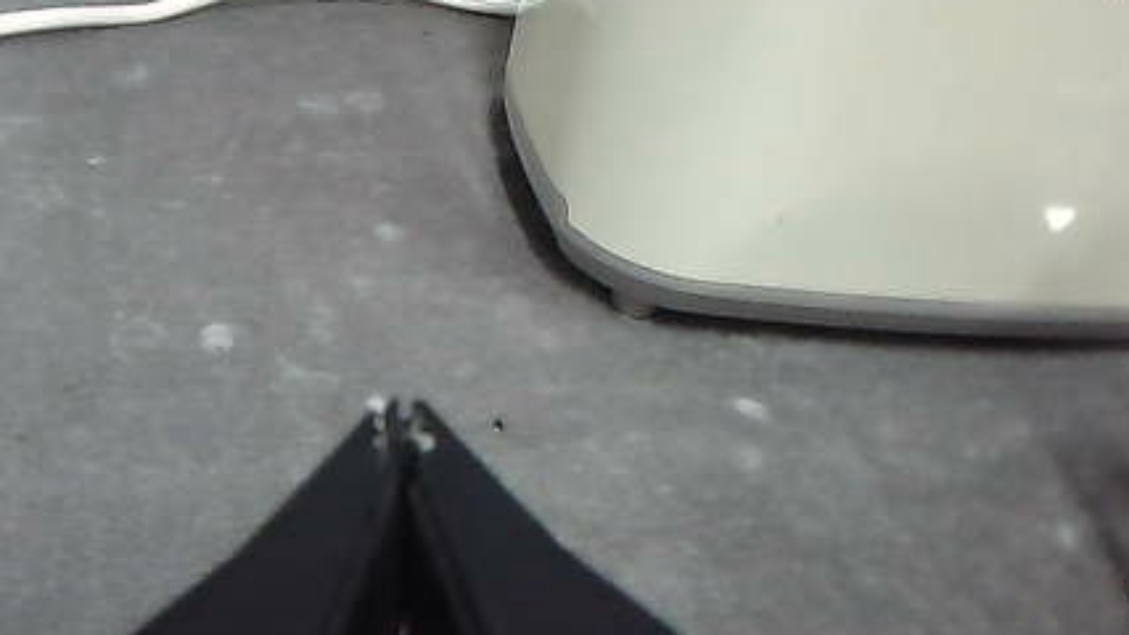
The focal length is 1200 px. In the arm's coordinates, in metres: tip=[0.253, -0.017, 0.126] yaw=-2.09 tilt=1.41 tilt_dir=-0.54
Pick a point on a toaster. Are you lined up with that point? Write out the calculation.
Toaster: at (871, 41)
Where the gripper would land if it went straight down: below the picture
Offset right in the picture: about 0.115 m
Offset up in the picture: about 0.172 m
Picture right, in the arm's axes = (cos(yaw), sin(yaw)) = (cos(-2.09), sin(-2.09)) = (-0.496, -0.868)
Picture up, in the arm's axes = (-sin(yaw), cos(yaw)) = (0.868, -0.496)
Move = offset right * picture right + offset up * picture up = 0.115 * (-0.496, -0.868) + 0.172 * (0.868, -0.496) = (0.092, -0.185) m
Goal = tip + move = (0.253, -0.017) + (0.092, -0.185) = (0.345, -0.202) m
Length of the move = sqrt(0.092^2 + (-0.185)^2) = 0.207 m
Lined up (within 0.02 m)? 0.207 >= 0.02, so no
